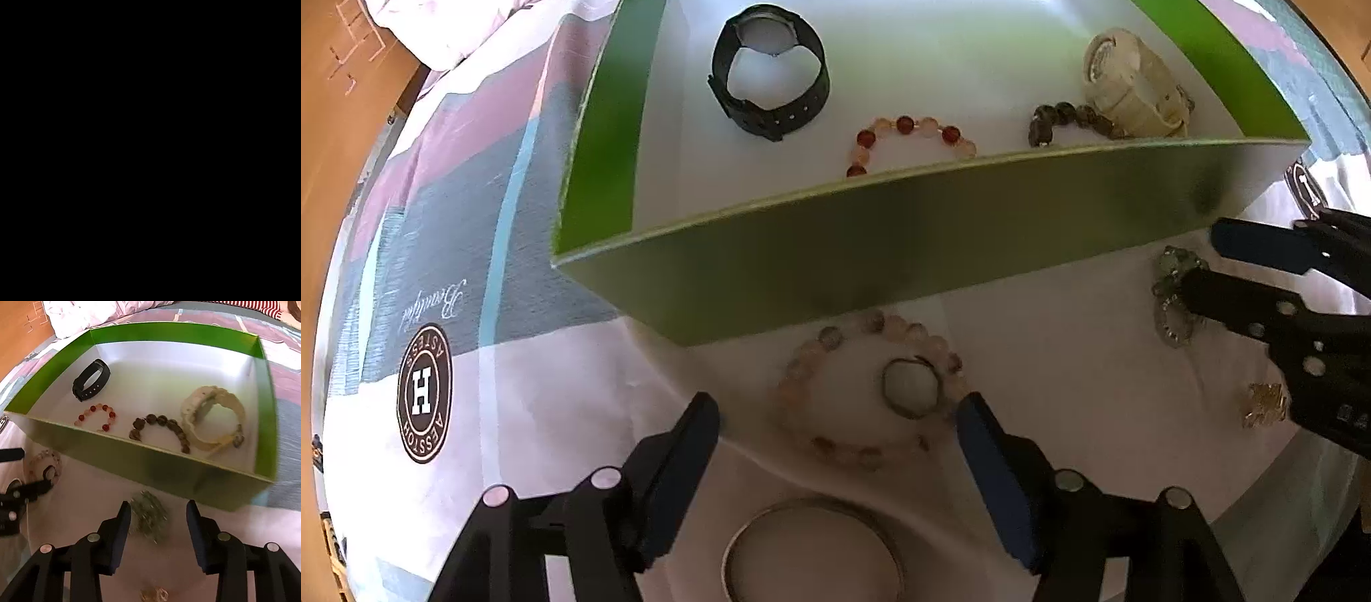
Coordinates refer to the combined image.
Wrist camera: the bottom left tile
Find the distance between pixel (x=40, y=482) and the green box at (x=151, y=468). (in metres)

approx. 0.123m

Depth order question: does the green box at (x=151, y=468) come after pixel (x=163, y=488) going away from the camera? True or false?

false

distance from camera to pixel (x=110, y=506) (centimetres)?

approx. 14.3cm

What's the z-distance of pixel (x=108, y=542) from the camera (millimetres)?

approx. 72mm

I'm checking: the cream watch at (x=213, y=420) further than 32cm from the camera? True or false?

false

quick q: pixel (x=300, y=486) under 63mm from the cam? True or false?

false

